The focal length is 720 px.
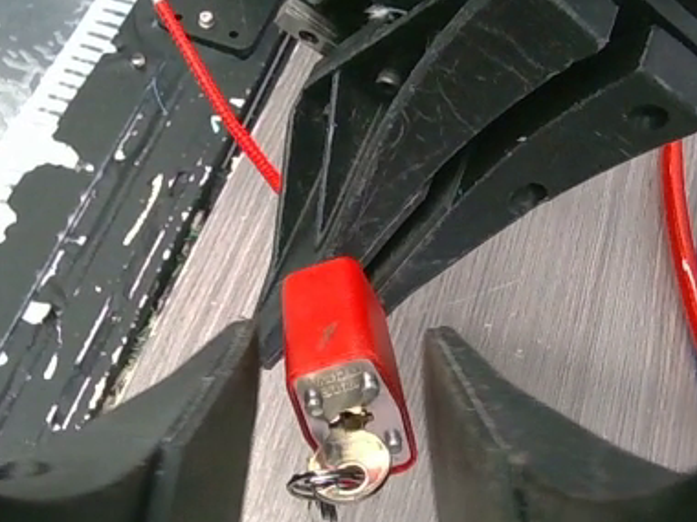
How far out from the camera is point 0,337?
389 mm

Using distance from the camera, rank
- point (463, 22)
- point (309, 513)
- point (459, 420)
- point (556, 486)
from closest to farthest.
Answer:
point (556, 486) → point (459, 420) → point (463, 22) → point (309, 513)

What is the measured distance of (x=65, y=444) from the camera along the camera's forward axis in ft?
0.278

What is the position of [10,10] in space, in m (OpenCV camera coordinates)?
(-0.228, -0.169, 0.480)

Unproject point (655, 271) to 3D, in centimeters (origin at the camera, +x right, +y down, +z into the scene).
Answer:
(18.3, 0.6, 42.8)

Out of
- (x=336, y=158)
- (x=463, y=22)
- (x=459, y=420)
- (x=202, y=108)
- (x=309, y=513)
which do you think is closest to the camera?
(x=459, y=420)

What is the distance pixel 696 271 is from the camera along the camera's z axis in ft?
1.333

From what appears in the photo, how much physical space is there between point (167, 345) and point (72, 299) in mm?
61

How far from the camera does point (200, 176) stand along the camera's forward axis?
43.8cm

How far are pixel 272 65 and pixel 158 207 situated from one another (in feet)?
0.413

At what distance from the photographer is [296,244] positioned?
196 mm

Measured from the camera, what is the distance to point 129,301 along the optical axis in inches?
15.90

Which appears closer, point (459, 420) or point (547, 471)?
point (547, 471)

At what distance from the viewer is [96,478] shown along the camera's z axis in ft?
0.229

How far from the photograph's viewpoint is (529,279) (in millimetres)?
422

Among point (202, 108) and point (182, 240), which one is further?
point (202, 108)

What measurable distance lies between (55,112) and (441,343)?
392 mm

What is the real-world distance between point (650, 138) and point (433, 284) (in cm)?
27.4

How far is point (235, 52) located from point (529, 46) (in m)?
0.371

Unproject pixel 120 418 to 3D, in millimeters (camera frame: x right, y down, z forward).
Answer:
(-30, 21, 94)

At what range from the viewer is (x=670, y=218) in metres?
0.426

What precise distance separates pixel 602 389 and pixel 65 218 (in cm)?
32.1

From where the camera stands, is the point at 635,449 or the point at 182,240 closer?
the point at 635,449
